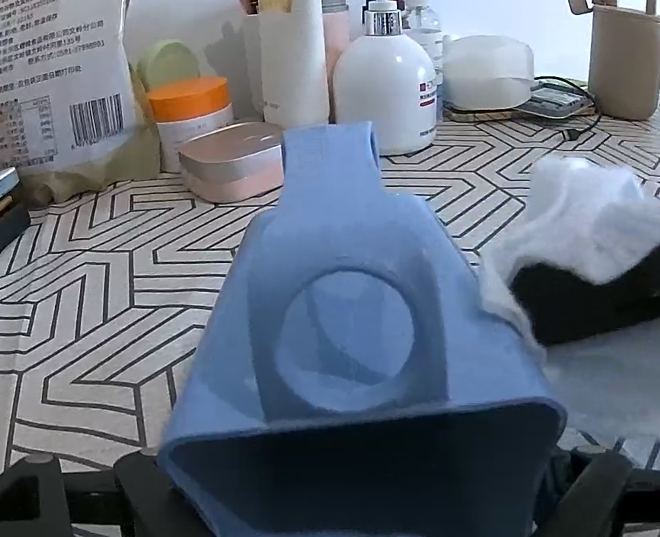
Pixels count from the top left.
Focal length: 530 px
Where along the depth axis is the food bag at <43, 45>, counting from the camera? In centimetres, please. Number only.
31
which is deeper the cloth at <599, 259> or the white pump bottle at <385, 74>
white pump bottle
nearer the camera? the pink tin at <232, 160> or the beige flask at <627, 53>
pink tin
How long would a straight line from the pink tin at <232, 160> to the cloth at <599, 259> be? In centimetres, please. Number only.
25
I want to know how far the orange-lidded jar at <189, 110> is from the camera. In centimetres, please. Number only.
36
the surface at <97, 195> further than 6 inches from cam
Yes.
